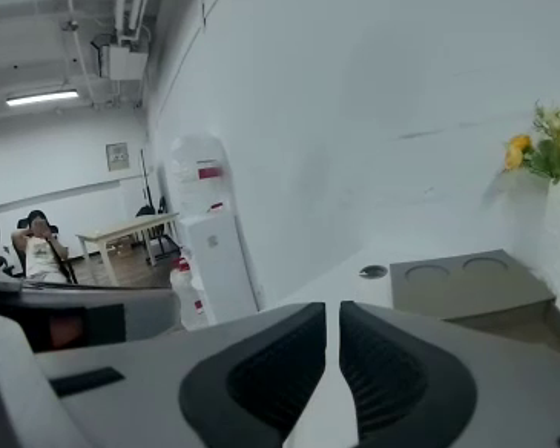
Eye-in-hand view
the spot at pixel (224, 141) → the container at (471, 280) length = 1.295 meters
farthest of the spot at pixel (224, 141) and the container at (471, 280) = the spot at pixel (224, 141)
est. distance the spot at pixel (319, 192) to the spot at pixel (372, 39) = 0.470 meters
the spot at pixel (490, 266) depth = 0.297 meters
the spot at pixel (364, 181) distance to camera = 0.577 meters
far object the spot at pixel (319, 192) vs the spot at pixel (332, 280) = the spot at pixel (319, 192)
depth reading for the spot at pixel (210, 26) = 1.159 meters
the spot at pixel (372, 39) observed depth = 0.426 meters
